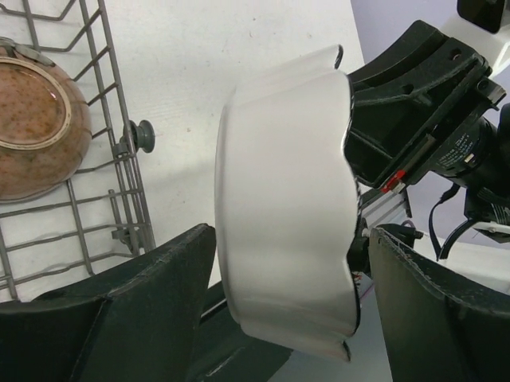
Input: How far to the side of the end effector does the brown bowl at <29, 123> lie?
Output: 19.3 cm left.
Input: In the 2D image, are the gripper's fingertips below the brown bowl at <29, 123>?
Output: Yes.
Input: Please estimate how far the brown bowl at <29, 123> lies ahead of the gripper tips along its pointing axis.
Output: 11.1 cm.
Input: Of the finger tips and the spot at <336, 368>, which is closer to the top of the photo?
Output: The finger tips.
